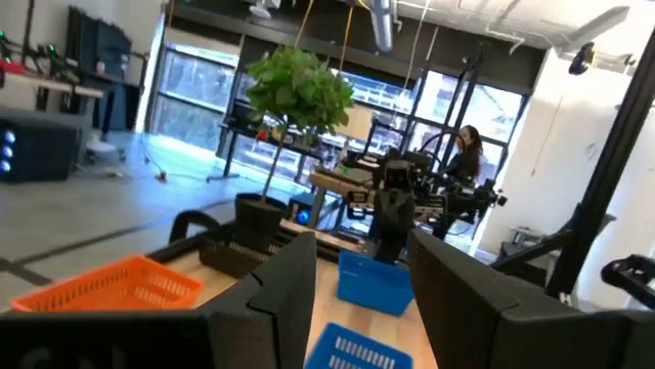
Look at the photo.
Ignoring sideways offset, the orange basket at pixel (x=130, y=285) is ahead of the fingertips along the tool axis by 26.9 centimetres.
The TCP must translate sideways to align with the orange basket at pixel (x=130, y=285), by 27.7 centimetres to the left.
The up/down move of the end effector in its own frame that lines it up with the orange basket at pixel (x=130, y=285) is 21.5 centimetres down.
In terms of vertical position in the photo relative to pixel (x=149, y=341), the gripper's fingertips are further up.
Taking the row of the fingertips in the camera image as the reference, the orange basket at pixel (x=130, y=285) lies below it.
